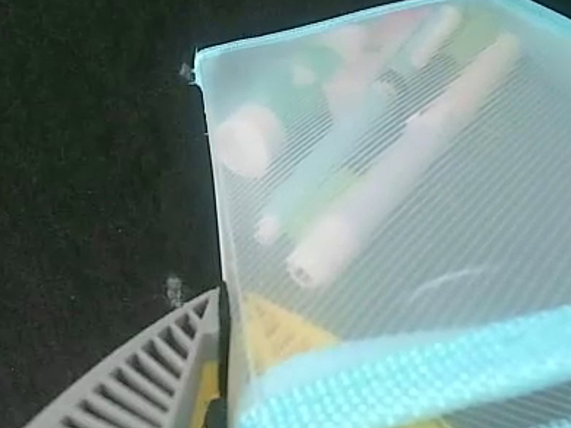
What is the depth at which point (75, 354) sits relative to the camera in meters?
0.297

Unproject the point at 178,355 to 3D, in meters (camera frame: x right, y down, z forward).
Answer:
(-0.018, 0.024, 0.112)

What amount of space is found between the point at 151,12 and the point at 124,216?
8.9 centimetres

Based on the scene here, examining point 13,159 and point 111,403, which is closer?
point 111,403

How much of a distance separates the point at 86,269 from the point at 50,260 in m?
0.017

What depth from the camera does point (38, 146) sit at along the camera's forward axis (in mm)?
297

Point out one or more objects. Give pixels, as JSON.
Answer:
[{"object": "pouch", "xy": [476, 212]}]

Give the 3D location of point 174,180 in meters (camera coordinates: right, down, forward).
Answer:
(-0.048, -0.015, 0.290)

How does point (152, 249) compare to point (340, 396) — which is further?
point (152, 249)

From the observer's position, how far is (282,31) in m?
0.284

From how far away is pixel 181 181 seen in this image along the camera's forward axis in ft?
0.952

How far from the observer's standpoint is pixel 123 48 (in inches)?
11.50

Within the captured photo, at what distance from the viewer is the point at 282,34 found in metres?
0.284

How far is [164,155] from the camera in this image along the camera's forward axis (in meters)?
0.291

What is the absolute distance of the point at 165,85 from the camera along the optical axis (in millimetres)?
290

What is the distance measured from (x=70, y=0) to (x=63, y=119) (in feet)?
0.169

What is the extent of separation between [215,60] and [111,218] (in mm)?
82

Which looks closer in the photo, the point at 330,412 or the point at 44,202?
the point at 330,412
